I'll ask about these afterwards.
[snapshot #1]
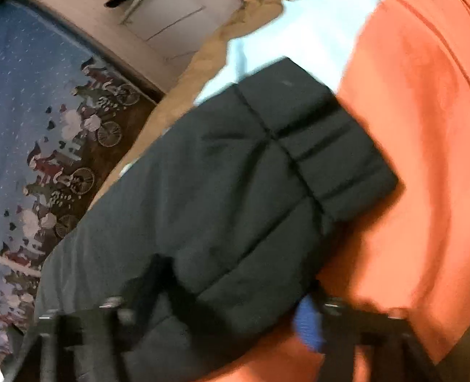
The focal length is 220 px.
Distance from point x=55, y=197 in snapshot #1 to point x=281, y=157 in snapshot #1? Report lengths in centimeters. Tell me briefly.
Close to 77.6 cm.
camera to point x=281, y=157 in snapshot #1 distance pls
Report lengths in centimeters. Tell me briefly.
The depth is 9.2 cm.
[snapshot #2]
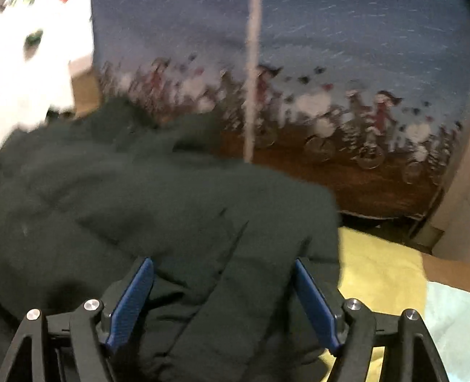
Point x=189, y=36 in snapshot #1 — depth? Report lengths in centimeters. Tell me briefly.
That's 54.4 cm.
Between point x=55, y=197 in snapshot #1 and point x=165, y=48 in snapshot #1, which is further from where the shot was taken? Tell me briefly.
Point x=165, y=48 in snapshot #1, I'd say.
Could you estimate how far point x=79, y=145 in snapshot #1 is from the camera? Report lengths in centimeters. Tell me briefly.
Roughly 60.0 cm.
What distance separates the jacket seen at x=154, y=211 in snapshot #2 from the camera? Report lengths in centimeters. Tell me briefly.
Roughly 14.9 cm.
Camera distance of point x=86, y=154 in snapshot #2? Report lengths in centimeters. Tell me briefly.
It's 17.2 cm away.
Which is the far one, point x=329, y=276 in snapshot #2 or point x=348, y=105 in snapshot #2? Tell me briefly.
Probably point x=348, y=105 in snapshot #2.
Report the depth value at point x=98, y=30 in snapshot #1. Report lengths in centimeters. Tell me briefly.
It's roughly 54.0 cm from the lens.
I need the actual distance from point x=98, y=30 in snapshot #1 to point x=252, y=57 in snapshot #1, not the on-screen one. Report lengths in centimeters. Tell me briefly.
It's about 78.6 cm.
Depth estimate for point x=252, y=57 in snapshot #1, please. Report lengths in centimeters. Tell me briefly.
Maybe 17.3 cm.
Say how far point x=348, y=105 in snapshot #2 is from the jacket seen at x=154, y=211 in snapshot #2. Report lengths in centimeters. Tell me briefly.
Estimated: 60.1 cm.
